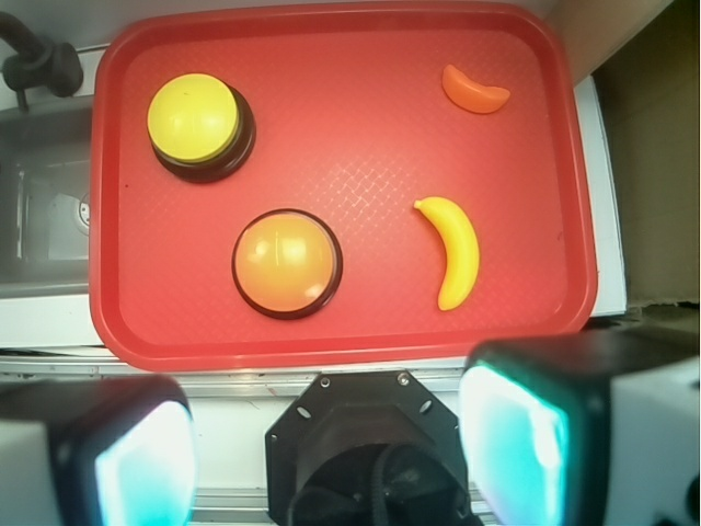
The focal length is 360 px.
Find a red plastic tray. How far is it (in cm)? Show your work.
Position in the image: (341, 33)
Edges: (91, 196), (584, 171)
Span in pixels = √((584 - 91)² + (196 - 171)²) = 494 px
Actual span ≈ 43.1 cm
Depth = focal length · actual span / span in pixels = 360 · 43.1 / 494 = 31.4 cm
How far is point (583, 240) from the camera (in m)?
0.304
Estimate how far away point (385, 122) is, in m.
0.319
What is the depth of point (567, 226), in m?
0.314
